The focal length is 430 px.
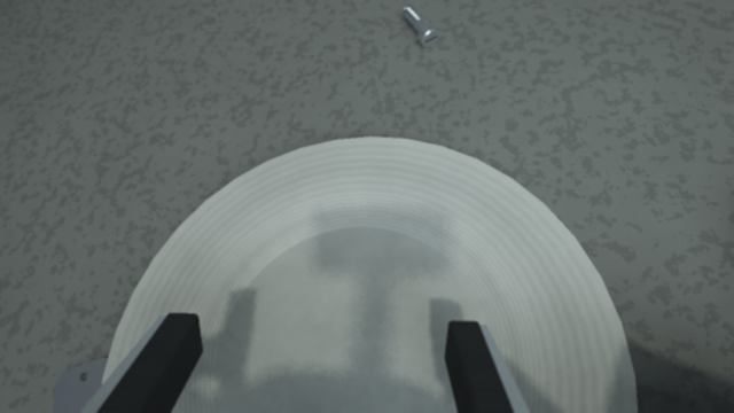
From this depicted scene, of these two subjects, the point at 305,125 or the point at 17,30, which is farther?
the point at 17,30

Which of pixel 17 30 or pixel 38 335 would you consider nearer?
pixel 38 335

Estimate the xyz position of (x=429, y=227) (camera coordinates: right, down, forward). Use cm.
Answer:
(2.7, 0.9, 18.7)

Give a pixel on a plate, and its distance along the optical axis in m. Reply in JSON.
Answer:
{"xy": [380, 287], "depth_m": 0.181}

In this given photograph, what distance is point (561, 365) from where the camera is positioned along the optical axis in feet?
0.49

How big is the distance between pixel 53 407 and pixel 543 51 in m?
0.29

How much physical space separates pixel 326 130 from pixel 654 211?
6.18 inches

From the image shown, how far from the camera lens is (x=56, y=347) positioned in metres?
0.20

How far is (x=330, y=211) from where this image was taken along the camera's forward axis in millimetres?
199

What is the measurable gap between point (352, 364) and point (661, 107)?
0.602ft

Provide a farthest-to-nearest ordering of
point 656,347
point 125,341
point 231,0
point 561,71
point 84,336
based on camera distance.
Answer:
point 231,0 > point 561,71 > point 84,336 > point 125,341 > point 656,347

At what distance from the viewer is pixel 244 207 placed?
202 mm

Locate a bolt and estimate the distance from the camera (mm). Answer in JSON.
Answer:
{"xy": [426, 32], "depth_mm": 237}

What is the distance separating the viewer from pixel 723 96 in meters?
0.20

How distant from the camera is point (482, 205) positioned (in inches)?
7.16

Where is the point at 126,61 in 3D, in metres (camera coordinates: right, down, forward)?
(-0.160, -0.097, 0.288)

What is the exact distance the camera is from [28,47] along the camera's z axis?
1.033ft

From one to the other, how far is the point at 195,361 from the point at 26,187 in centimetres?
20.2

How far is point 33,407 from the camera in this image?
0.613 ft
